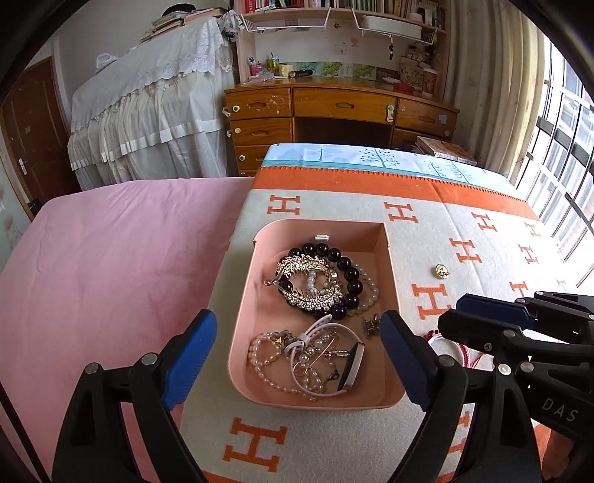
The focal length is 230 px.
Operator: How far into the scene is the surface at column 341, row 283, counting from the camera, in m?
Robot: approximately 0.230 m
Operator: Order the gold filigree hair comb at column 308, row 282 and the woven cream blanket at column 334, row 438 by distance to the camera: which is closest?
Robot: the woven cream blanket
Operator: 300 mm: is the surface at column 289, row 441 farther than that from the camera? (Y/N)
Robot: N
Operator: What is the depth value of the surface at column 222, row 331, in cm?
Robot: approximately 20.7 cm
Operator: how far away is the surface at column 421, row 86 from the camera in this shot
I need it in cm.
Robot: approximately 91.2 cm
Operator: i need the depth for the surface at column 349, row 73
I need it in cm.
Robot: approximately 113.4 cm
